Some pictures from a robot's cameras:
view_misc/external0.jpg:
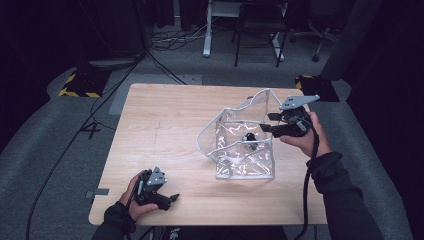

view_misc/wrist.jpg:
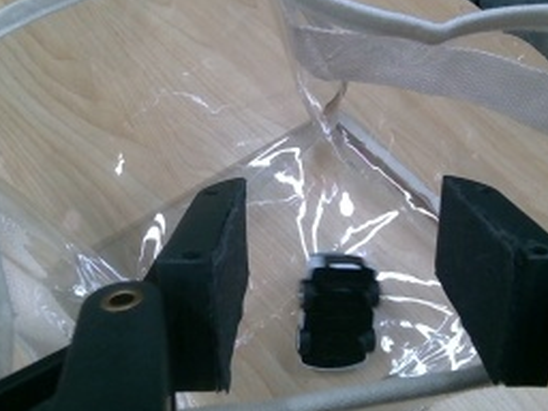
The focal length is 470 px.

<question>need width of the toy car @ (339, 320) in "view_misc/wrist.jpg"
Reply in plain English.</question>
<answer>Best guess: 3.7cm.</answer>
